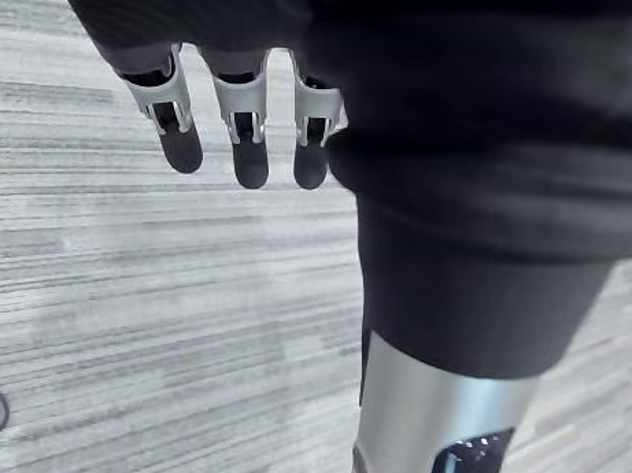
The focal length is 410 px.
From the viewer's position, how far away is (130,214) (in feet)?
1.821

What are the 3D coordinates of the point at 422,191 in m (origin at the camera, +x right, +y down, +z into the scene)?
(0.015, -0.006, 0.057)

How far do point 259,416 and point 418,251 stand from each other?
0.599m

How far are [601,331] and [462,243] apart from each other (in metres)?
1.340

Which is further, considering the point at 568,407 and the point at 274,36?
the point at 568,407

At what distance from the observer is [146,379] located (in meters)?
0.536

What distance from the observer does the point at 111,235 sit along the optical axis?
54.1 cm

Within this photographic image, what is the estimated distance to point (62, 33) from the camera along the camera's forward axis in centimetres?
54.8

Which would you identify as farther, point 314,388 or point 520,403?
point 314,388

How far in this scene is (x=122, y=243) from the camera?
0.546 m

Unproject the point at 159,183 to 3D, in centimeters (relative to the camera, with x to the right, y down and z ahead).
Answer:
(-21.5, -7.4, 57.8)

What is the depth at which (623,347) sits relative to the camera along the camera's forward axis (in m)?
1.169

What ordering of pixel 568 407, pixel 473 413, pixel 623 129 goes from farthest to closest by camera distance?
pixel 568 407 > pixel 473 413 > pixel 623 129

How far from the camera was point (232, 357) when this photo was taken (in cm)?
58.9

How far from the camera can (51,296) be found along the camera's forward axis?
19.81 inches

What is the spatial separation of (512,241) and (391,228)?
17 millimetres

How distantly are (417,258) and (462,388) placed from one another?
25mm

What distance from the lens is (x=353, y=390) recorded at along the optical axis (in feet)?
2.216

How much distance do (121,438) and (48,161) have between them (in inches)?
13.83

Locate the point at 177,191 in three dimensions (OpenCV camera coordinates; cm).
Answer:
(-19.4, -6.4, 58.7)

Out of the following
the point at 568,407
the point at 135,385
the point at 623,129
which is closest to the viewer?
the point at 623,129

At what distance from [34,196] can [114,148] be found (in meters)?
0.110

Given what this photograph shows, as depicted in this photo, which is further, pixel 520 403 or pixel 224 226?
pixel 224 226
